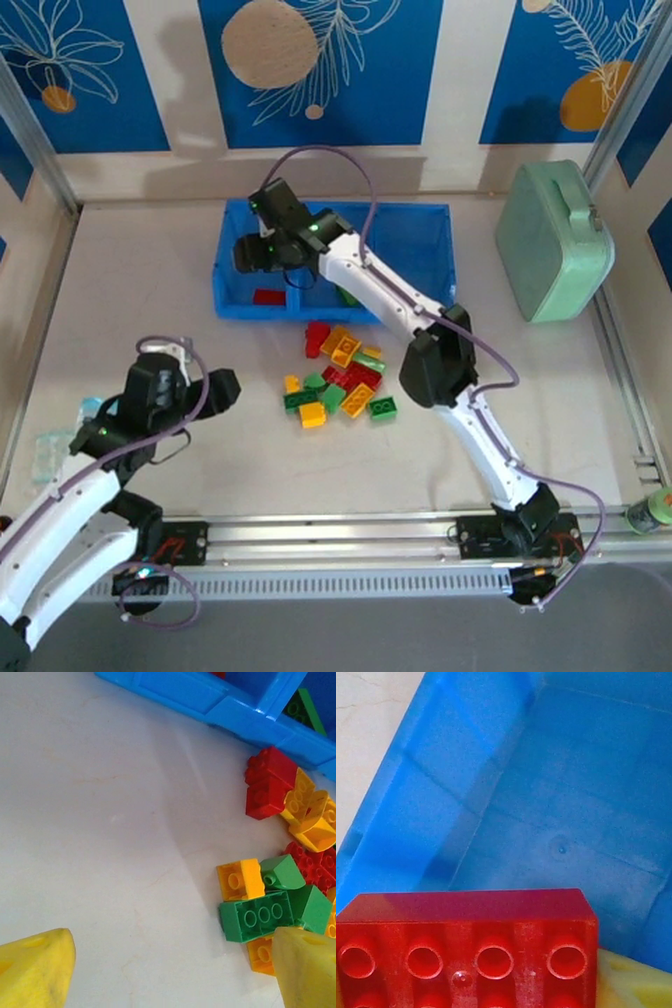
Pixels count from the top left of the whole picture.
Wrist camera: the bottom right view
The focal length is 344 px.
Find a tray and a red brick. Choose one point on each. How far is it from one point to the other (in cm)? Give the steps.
Tray: pixel (598, 800), depth ≈ 22.7 cm
Red brick: pixel (463, 959), depth ≈ 7.9 cm
Difference in the image plane ≈ 10.5 cm
Depth difference = 22.7 - 7.9 = 14.8 cm
Distance = √(difference in the image plane² + depth difference²) = √(10.5² + 14.8²) = 18.1 cm
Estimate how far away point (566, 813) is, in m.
0.233
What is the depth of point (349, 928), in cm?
8.0
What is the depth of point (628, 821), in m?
0.218
